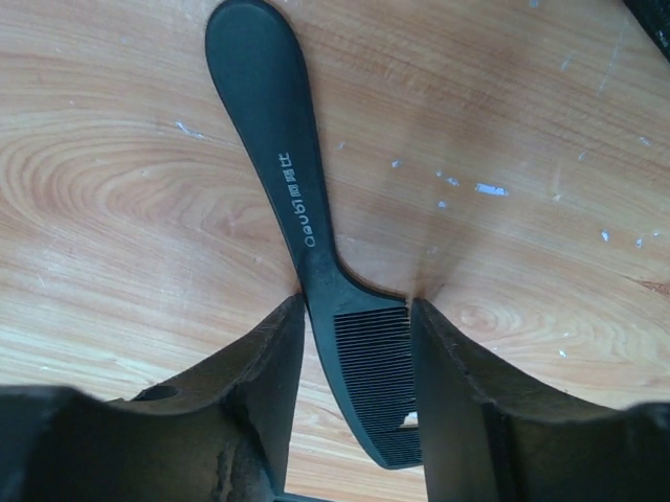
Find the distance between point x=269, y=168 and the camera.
About 11.7 centimetres.

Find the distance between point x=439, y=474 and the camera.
About 9.6 centimetres.

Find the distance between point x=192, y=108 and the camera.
About 11.0 centimetres.

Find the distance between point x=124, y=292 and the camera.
About 15.4 centimetres.

